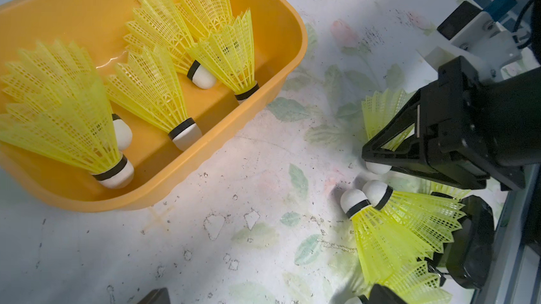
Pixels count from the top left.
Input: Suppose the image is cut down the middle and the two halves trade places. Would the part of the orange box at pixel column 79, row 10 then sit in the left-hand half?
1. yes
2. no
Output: 2
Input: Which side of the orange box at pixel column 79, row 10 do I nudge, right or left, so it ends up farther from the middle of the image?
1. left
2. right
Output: 2
